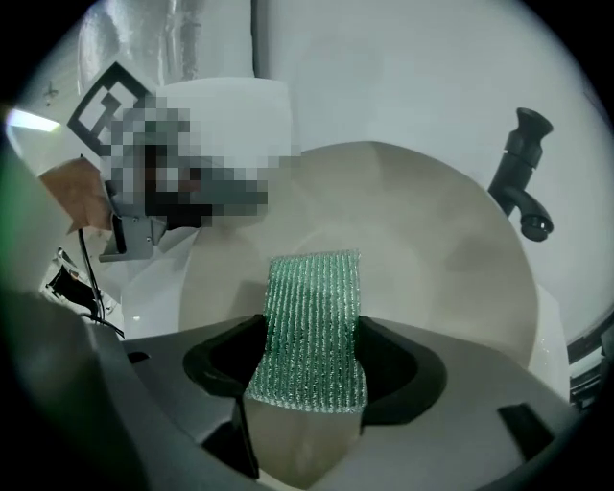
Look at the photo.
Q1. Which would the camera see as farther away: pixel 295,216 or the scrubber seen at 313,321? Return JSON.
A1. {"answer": "pixel 295,216"}

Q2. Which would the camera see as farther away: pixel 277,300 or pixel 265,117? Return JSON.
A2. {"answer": "pixel 265,117"}

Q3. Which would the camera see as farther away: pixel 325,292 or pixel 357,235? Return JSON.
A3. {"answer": "pixel 357,235"}

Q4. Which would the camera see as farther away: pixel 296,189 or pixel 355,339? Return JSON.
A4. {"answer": "pixel 296,189"}

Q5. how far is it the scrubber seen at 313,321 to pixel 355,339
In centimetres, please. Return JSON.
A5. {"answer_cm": 3.0}

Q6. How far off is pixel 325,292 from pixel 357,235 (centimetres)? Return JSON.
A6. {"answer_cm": 9.7}

